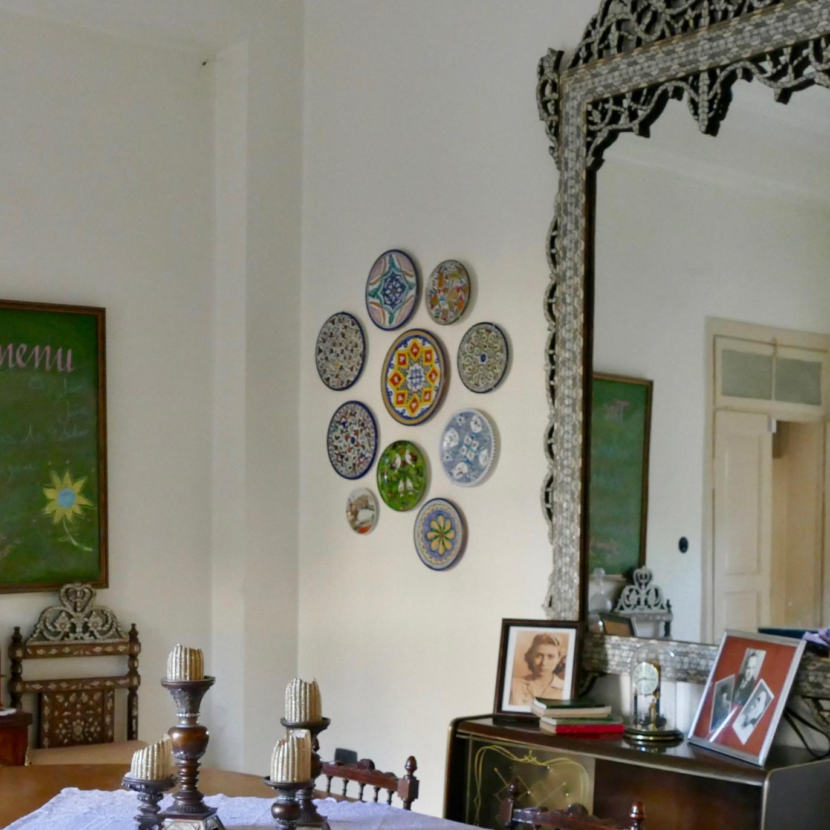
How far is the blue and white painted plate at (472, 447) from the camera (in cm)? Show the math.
Opposite edges: (468, 409), (468, 486)
Physical span ≈ 26.0 cm
Span in pixels = 486 − 409 = 77 px
Focal length ≈ 1300 px
Distance = focal length × physical span ÷ span in pixels = 1300 × 26.0 ÷ 77 = 439.0 cm
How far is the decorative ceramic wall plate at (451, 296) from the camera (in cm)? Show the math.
Opposite edges: (448, 259), (448, 324)
Physical span ≈ 22.2 cm
Span in pixels = 324 − 259 = 65 px
Distance = focal length × physical span ÷ span in pixels = 1300 × 22.2 ÷ 65 = 444.0 cm
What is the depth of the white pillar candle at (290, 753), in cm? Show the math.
Opposite edges: (292, 730), (292, 783)
Physical span ≈ 9.9 cm
Span in pixels = 783 − 730 = 53 px
Distance = focal length × physical span ÷ span in pixels = 1300 × 9.9 ÷ 53 = 242.8 cm
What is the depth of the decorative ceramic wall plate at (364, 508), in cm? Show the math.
Opposite edges: (362, 487), (362, 534)
Physical span ≈ 17.4 cm
Span in pixels = 534 − 487 = 47 px
Distance = focal length × physical span ÷ span in pixels = 1300 × 17.4 ÷ 47 = 481.3 cm
